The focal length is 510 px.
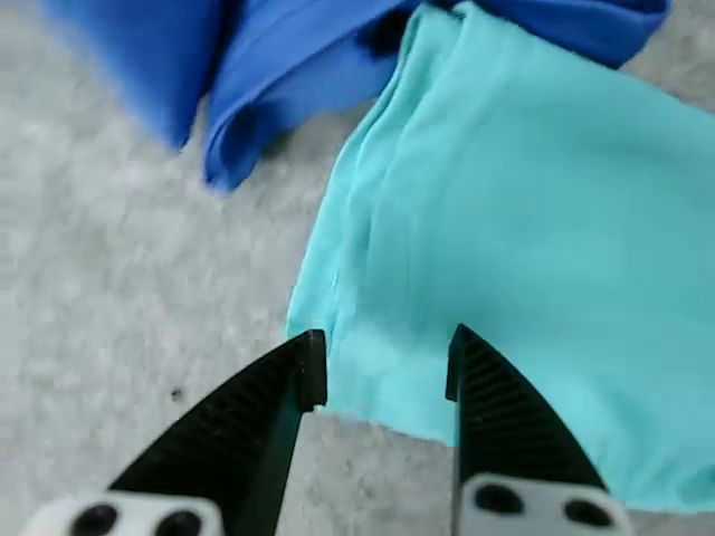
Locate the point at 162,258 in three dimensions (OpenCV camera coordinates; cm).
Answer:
(-5.9, -0.1, 16.7)

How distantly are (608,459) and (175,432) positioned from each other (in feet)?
0.432

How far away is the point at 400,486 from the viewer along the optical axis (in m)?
0.201

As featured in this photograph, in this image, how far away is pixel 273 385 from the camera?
0.107 meters

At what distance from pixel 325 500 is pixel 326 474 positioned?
0.014 metres

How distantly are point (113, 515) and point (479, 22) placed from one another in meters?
0.134

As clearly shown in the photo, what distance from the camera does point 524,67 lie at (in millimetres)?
135

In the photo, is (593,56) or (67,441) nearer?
(593,56)

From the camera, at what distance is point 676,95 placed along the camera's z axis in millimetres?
145

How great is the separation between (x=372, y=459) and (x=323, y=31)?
0.151 metres

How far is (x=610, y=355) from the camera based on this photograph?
156 millimetres

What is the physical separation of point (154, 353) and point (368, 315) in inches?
3.14

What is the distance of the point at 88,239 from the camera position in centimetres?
16.3

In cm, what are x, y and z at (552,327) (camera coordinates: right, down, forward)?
(6.4, 2.1, 15.6)

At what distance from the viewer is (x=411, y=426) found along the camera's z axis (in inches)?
6.75

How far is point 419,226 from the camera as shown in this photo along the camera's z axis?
15.1 centimetres

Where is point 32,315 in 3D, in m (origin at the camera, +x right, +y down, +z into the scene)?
(-0.107, 0.019, 0.176)

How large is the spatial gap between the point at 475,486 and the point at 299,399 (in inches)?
1.97

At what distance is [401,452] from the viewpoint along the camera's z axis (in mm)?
194
